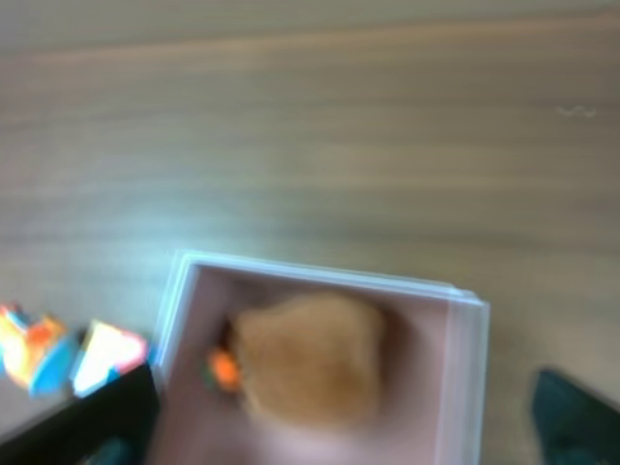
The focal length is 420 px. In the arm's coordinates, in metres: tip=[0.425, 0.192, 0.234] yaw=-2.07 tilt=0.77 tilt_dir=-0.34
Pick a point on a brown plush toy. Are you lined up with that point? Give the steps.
Brown plush toy: pixel (305, 341)
Where the gripper would land if lowered vertically: (395, 377)
Gap right in the image: about -0.053 m
Gap up in the image: about 0.021 m
Image right, in the arm's axes = (cos(yaw), sin(yaw)) = (cos(-2.07), sin(-2.07)) = (-0.479, -0.878)
Image up, in the arm's axes = (-sin(yaw), cos(yaw)) = (0.878, -0.479)
Move = gap right * image right + gap up * image up = -0.053 * (-0.479, -0.878) + 0.021 * (0.878, -0.479) = (0.044, 0.036) m
Goal = tip + move = (0.425, 0.192) + (0.044, 0.036) = (0.469, 0.228) m
Length of the move = sqrt(0.044^2 + 0.036^2) = 0.057 m
Lined up (within 0.02 m)? 0.057 >= 0.02, so no
